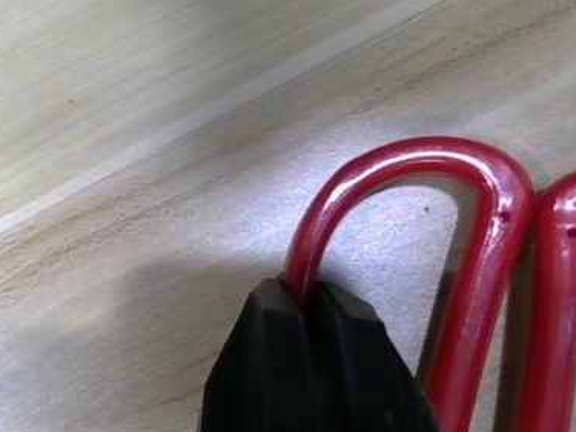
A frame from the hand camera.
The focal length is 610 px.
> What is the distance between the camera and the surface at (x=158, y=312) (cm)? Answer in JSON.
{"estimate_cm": 12.0}
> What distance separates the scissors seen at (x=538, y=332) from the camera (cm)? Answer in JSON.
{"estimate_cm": 11.1}
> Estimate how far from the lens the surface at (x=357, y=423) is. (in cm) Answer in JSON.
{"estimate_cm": 7.5}
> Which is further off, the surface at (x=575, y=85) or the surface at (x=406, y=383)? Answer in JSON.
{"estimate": "surface at (x=575, y=85)"}
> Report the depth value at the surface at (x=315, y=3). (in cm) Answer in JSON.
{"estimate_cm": 12.7}
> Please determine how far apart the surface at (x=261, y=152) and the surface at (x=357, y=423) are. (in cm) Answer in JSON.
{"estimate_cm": 6.3}
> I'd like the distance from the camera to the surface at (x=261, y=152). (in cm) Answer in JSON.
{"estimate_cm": 12.3}
